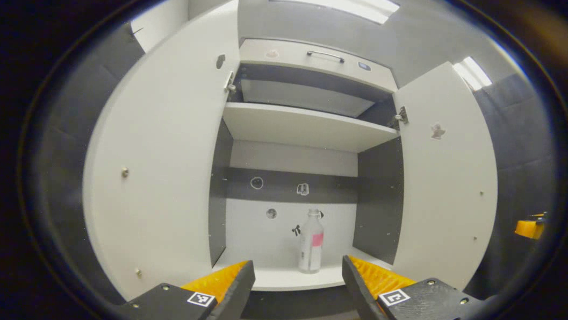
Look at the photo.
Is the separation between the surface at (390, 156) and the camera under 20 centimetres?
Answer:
No
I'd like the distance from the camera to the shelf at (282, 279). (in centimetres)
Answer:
33.5
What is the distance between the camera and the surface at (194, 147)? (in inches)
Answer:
9.3
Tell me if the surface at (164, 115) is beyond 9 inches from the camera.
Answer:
No
